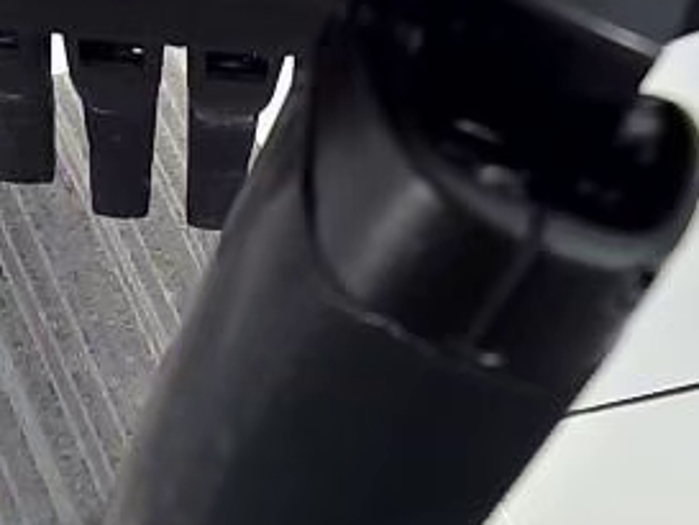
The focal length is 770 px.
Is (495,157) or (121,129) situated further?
(121,129)

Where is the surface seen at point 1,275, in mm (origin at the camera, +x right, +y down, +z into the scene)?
(-291, 10, 621)

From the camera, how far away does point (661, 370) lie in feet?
1.268

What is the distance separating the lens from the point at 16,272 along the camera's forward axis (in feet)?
2.051

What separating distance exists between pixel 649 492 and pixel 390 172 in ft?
1.407

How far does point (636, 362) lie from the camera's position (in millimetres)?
400

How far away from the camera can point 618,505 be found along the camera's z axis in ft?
1.518

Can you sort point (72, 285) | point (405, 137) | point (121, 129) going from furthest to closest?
point (72, 285), point (121, 129), point (405, 137)

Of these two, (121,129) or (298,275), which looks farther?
(121,129)

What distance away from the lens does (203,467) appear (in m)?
0.064

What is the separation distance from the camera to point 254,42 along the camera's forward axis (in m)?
0.072

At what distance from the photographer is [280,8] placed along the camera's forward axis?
63mm

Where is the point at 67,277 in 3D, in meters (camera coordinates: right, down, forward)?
(-0.240, 0.013, 0.638)

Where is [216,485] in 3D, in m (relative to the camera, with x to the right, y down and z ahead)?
(-0.011, 0.018, 0.064)

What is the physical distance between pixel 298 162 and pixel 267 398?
0.018 m

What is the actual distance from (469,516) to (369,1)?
0.132ft

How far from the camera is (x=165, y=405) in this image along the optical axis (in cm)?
6.7

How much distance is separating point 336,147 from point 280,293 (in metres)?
0.011

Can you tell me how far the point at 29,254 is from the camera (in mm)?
632

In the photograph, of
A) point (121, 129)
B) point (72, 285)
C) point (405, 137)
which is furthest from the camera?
point (72, 285)

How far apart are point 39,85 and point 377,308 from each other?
91mm
